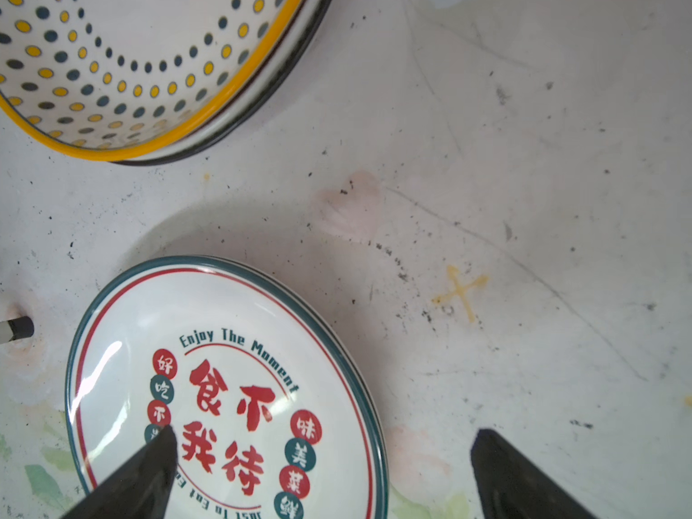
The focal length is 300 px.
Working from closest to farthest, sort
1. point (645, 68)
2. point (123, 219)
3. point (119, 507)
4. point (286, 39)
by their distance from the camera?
point (119, 507)
point (286, 39)
point (645, 68)
point (123, 219)

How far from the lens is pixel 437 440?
0.155 meters

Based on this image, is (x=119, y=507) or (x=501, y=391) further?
(x=501, y=391)

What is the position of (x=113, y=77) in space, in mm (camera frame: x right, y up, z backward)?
(-117, 85, -148)

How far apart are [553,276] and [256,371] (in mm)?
150

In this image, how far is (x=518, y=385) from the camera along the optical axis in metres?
0.145

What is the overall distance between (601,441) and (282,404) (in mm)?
149

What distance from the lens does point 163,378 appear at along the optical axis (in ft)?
0.581

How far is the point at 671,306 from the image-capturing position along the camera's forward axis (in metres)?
0.130

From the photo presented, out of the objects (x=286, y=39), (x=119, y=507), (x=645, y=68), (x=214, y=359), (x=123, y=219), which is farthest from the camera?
(x=123, y=219)

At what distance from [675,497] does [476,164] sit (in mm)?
156

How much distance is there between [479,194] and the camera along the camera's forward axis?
0.143 meters

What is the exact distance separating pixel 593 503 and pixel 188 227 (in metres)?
0.245

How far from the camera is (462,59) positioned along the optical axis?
14.1 centimetres

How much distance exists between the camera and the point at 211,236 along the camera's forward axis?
0.581 feet

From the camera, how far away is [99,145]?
0.122m

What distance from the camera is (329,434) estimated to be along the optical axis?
0.154 m

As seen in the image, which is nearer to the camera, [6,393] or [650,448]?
[650,448]

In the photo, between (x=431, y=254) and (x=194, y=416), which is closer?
(x=431, y=254)

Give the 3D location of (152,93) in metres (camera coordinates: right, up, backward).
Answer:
(-0.092, 0.074, -0.142)

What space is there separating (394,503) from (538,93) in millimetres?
199

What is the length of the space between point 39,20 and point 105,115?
6.7 cm

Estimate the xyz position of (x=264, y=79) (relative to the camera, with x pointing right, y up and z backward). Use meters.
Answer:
(-0.029, 0.059, -0.108)
